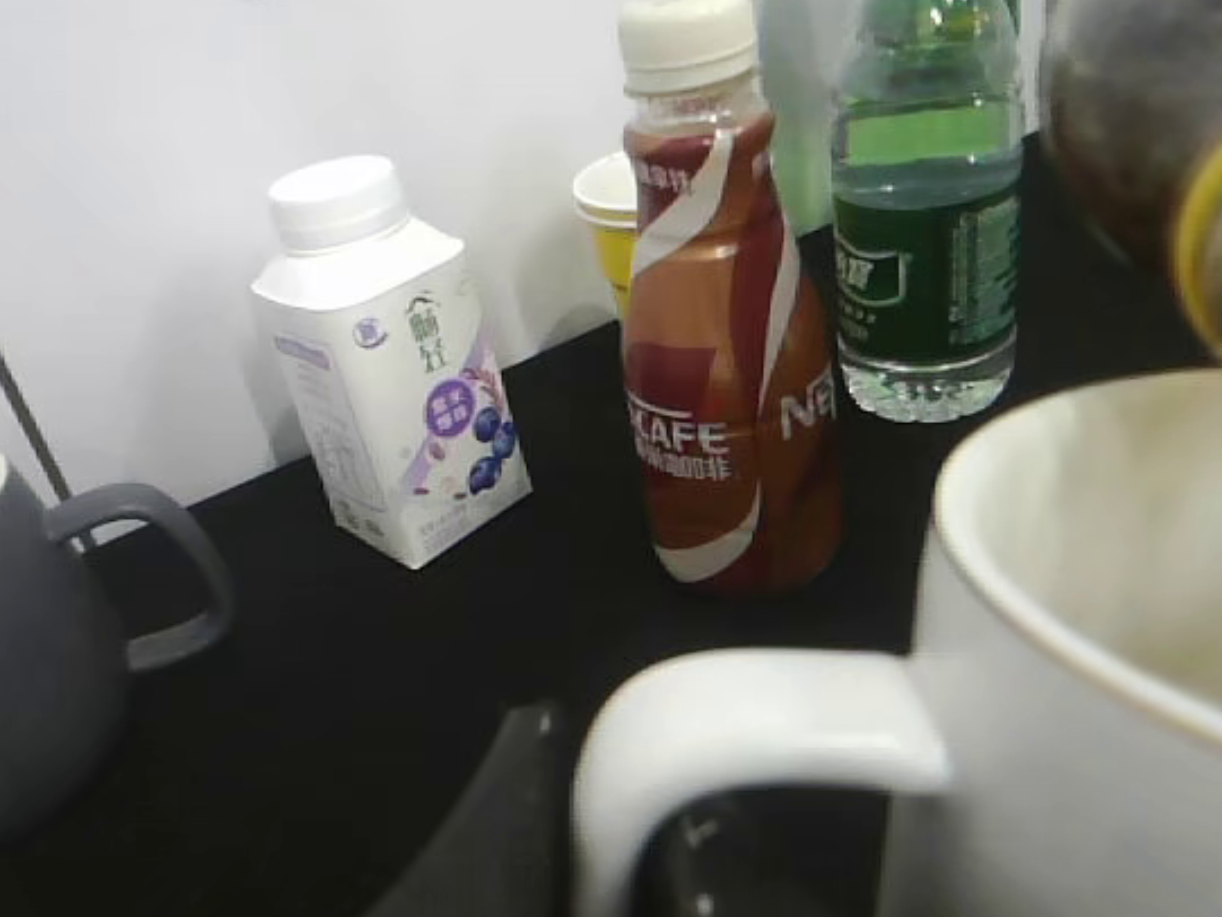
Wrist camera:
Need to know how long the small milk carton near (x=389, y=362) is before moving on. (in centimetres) 12.4 centimetres
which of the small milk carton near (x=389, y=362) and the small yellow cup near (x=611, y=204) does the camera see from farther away the small yellow cup
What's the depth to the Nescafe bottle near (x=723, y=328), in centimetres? 27.9 centimetres
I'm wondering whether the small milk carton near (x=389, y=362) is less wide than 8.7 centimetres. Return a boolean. true
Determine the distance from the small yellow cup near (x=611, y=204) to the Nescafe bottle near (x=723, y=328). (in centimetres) 12.8 centimetres
